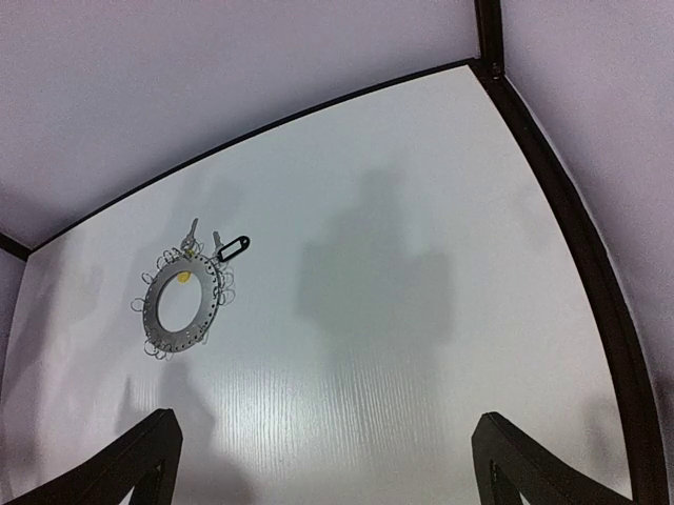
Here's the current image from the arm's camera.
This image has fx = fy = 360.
Point [611, 323] to point [224, 334], how far, in cm?
I get 40.1 cm.

For the log: distance between point [619, 199] and point [315, 442], in cm?
approx 35.6 cm

What's the distance from my viewpoint to point [315, 442], in cm?
Point [315, 442] sits about 30.6 cm away.

Point [355, 157] and point [487, 199]: which of them is farther from the lens?
point [355, 157]

Point [619, 199] is how far from the camera, in cm?
Roughly 24.4 cm from the viewpoint.

which one closer to camera, point [611, 323] or point [129, 88]?
Going with point [611, 323].

